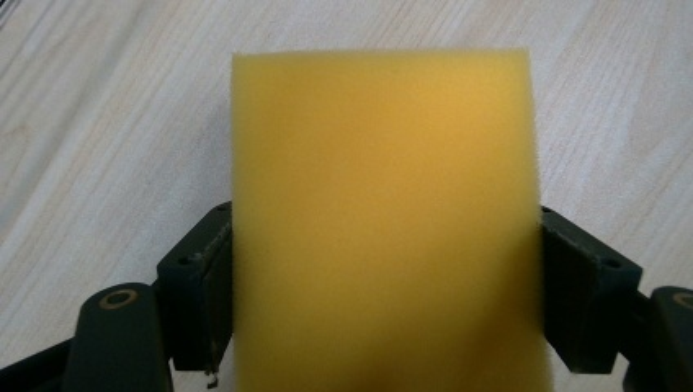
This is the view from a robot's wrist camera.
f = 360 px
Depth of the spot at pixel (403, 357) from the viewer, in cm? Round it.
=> 7 centimetres
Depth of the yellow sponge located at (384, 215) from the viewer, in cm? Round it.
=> 7 centimetres
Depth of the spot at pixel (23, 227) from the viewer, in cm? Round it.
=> 11 centimetres
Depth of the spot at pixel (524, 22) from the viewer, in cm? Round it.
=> 12 centimetres
